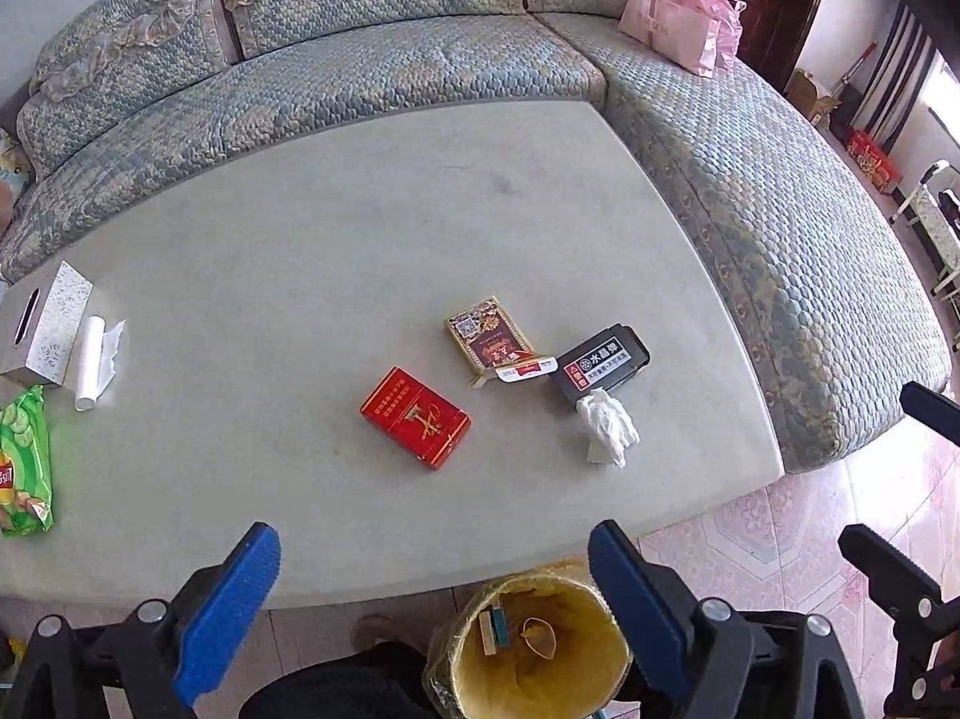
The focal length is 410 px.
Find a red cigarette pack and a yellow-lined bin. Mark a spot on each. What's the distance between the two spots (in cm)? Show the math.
Red cigarette pack: pixel (415, 418), depth: about 37.2 cm
Yellow-lined bin: pixel (606, 692), depth: about 44.1 cm
Gap across the image: about 46.5 cm
Depth gap = 44.1 - 37.2 = 6.9 cm
Straight-line distance = sqrt(gap across the image^2 + depth gap^2) = sqrt(46.5^2 + 6.9^2) = 47.0 cm
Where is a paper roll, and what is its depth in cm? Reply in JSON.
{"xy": [93, 361], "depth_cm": 42.6}
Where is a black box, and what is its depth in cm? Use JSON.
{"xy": [603, 363], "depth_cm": 37.2}
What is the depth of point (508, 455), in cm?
38.0
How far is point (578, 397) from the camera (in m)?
0.364
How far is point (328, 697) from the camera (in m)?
0.382
